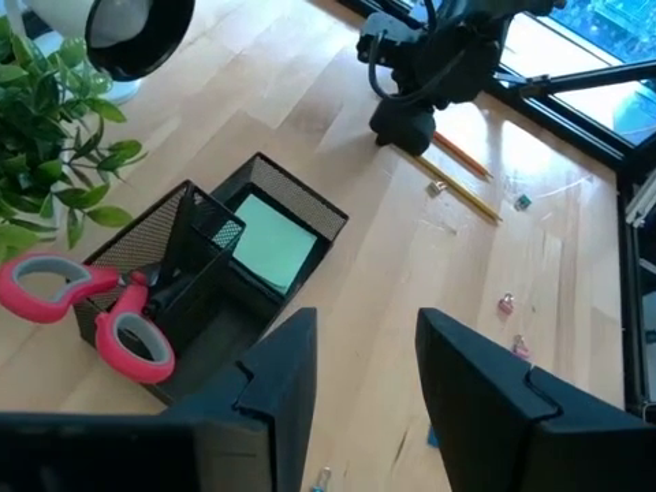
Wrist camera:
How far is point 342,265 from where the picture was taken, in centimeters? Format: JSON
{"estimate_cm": 44}
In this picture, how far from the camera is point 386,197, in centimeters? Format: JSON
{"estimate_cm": 51}
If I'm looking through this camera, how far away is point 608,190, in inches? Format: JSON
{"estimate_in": 28}
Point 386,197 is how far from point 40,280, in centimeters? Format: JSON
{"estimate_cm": 35}
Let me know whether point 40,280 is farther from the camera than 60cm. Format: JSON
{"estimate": false}
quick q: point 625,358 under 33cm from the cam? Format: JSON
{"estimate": false}
